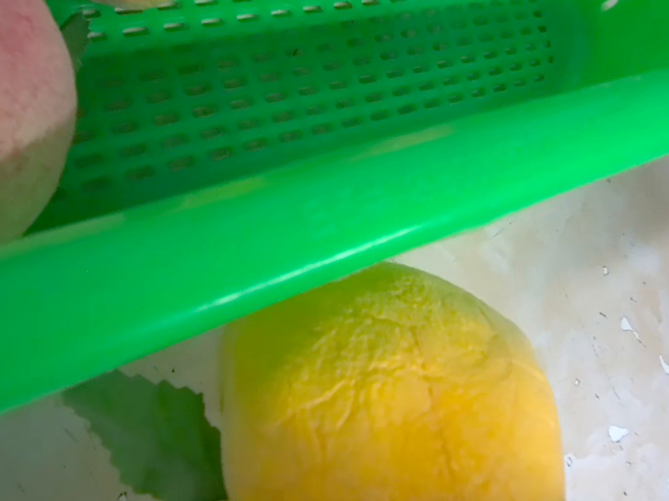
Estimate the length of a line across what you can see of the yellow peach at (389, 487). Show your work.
Physical size ≈ 5.6 cm
Opposite edges: (224, 486), (564, 490)
Size in the image = √((564 − 224)² + (490 − 486)²) = 340 px
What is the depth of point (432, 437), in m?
0.07
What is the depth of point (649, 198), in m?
0.22
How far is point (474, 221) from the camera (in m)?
0.07
